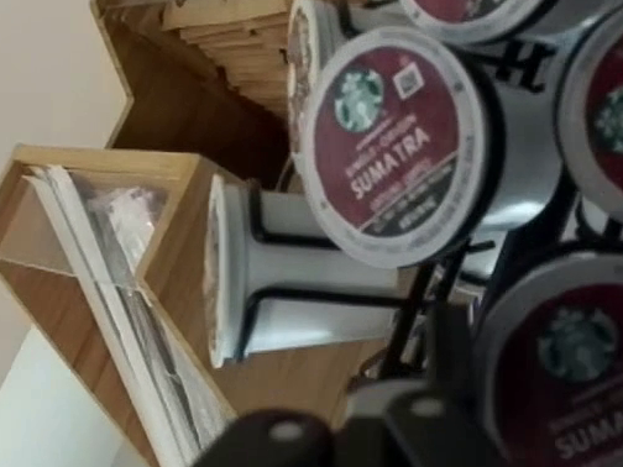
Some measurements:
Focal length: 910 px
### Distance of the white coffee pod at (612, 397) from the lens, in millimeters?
Looks like 147 mm.

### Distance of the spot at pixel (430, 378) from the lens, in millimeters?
Looks like 133 mm.

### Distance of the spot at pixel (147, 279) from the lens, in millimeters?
Looks like 363 mm.

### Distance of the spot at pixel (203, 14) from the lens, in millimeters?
Looks like 463 mm.

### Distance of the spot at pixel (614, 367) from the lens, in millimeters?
Looks like 147 mm.

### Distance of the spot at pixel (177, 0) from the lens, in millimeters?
Looks like 478 mm.

